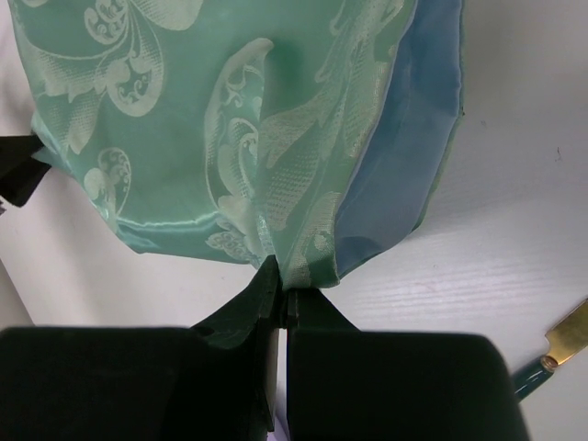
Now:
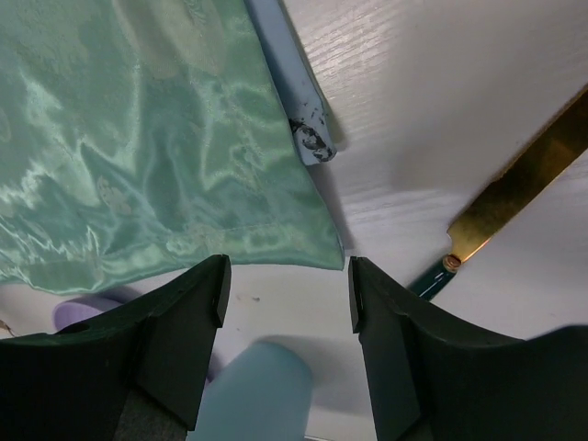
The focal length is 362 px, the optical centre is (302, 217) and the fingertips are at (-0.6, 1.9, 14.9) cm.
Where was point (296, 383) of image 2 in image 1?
out of view
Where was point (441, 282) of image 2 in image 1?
[538, 380]
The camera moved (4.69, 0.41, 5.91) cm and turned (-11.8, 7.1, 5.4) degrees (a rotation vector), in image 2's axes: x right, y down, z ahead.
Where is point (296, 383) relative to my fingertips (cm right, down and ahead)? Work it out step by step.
Same point in image 1: out of view, so can't triangulate
Depth ≈ 25.1 cm
Right of the camera = (x - centre x) · depth / focal length = (296 - 302) · 25.1 / 362 = -0.4 cm
Down from the camera = (y - centre y) · depth / focal length = (383 - 217) · 25.1 / 362 = 11.5 cm
Offset = (right, down, depth) - fingertips = (-0.4, 11.5, 25.1) - (-0.6, 1.9, 14.9) = (0.2, 9.6, 10.2) cm
Between the fingers? no
